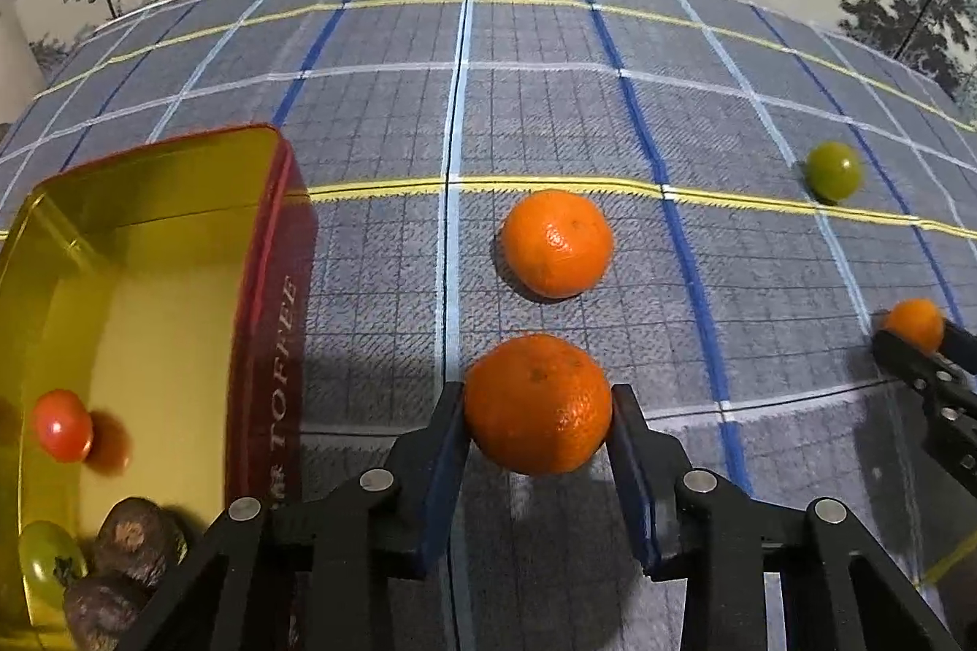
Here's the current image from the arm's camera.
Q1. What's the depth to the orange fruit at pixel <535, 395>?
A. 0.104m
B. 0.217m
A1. A

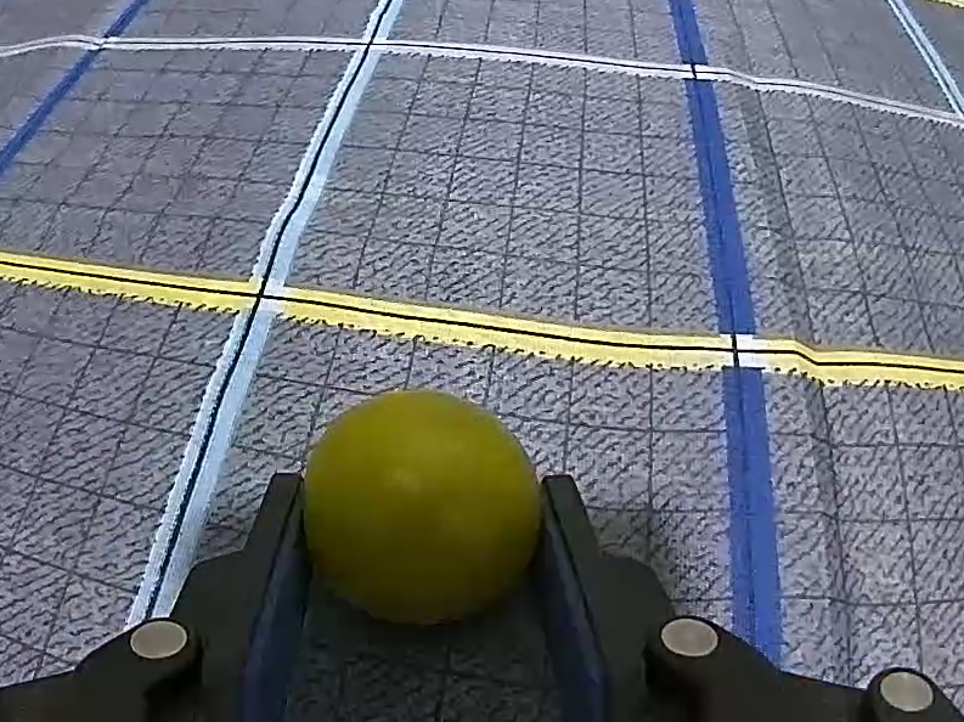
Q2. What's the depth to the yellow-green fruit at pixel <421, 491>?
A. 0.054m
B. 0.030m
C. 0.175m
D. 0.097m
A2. D

